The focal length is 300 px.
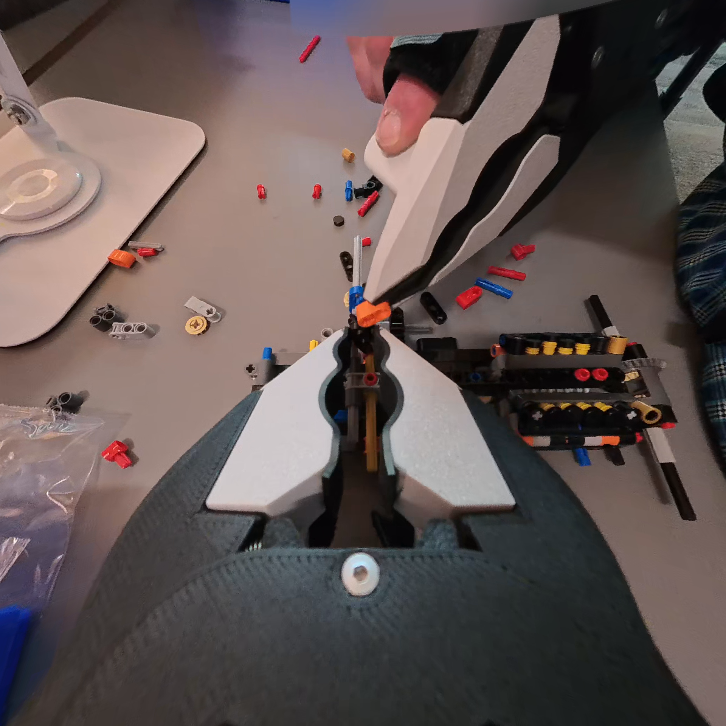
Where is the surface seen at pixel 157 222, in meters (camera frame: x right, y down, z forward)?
(-0.151, -0.104, 0.224)

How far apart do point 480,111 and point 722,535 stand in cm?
21.2

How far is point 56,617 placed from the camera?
13.4 cm

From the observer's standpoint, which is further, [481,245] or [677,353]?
[677,353]

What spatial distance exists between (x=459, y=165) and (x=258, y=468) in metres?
0.111

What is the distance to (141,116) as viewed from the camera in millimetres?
268

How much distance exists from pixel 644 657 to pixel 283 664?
2.01 inches

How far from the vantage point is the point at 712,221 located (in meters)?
0.193

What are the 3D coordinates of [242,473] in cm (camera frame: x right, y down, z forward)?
(-2.8, 2.5, 6.9)

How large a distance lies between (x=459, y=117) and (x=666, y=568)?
0.674ft

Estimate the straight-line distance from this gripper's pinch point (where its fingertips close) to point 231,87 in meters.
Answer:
0.308

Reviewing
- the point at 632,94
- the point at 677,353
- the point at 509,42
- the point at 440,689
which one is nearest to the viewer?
the point at 440,689

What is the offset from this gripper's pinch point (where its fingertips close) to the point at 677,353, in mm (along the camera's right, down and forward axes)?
(184, 10, 27)

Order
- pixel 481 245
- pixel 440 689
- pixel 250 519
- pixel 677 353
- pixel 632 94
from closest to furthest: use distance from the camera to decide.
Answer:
pixel 440 689
pixel 250 519
pixel 481 245
pixel 677 353
pixel 632 94

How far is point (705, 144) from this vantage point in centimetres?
116.2

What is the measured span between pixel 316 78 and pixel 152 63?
0.170 metres

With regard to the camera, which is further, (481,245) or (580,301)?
(580,301)

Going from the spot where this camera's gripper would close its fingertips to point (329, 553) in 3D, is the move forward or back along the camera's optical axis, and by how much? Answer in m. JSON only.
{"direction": "back", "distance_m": 0.100}

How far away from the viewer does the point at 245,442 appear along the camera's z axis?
3.04 inches

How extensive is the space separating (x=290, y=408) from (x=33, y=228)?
0.865 ft

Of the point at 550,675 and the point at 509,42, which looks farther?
the point at 509,42

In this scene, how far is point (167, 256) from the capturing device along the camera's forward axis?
212mm

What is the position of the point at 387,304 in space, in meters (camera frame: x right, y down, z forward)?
(0.010, -0.025, 0.131)

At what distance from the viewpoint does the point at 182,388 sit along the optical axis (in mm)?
175

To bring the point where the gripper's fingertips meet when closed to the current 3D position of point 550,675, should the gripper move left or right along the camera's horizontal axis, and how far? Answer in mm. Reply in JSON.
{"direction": "right", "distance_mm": 24}

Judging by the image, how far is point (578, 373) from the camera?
14.2 centimetres

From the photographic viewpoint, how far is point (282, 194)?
0.234 meters
